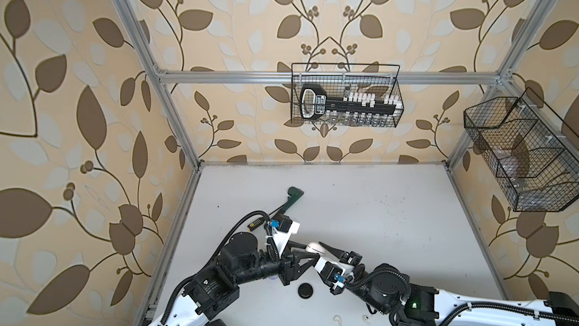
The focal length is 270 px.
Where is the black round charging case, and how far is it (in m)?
(308, 293), 0.852 m
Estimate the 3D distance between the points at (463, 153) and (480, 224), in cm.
31.4
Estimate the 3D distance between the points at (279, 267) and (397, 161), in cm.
87.8
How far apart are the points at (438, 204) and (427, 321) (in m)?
0.681
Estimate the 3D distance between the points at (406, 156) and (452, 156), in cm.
19.9
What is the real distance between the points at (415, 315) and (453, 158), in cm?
90.2
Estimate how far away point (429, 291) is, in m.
0.537
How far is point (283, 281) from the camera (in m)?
0.589
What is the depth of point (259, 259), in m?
0.581
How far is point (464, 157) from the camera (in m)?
1.182
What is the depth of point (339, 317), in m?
0.811
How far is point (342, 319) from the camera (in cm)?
81.0
